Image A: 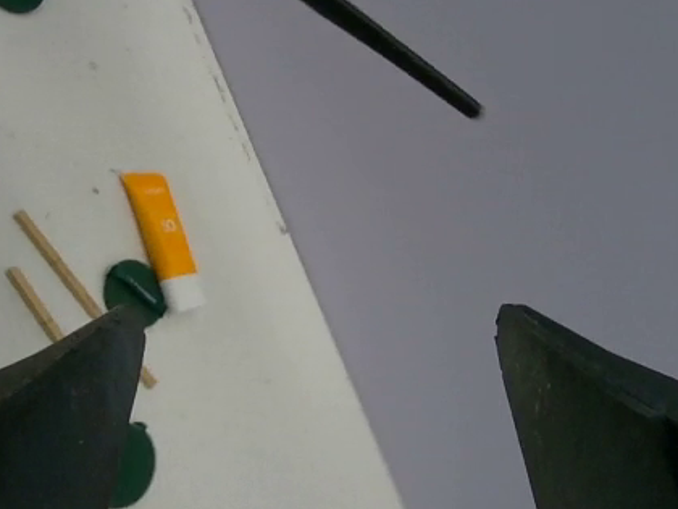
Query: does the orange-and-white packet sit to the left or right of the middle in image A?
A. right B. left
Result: B
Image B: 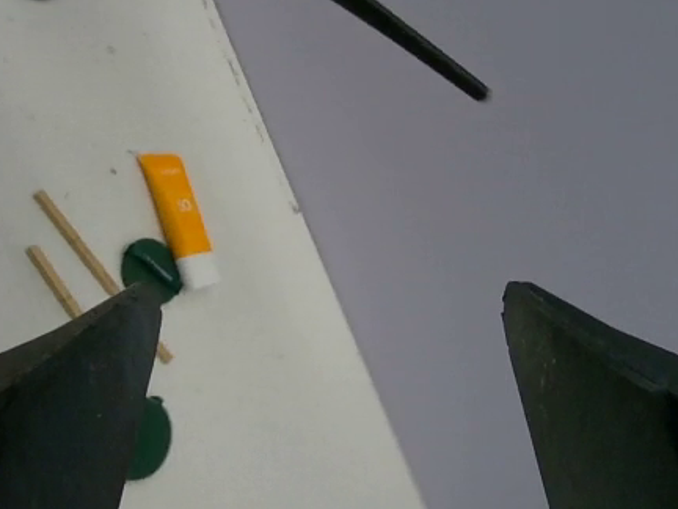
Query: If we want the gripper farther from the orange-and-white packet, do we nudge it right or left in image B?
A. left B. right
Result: B
